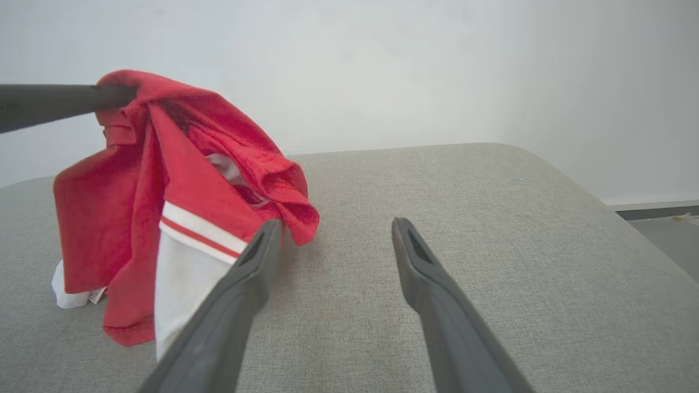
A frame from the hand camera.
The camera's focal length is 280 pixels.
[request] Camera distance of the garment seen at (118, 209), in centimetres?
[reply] 20.7 centimetres or so.
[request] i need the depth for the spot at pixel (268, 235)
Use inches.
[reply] About 3.9 inches.
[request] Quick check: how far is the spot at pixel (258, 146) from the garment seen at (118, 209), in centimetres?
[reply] About 11.7 centimetres.
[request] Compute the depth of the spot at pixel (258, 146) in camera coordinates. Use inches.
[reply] It's 8.9 inches away.
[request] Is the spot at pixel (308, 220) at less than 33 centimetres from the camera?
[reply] yes
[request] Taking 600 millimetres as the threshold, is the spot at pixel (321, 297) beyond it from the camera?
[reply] no
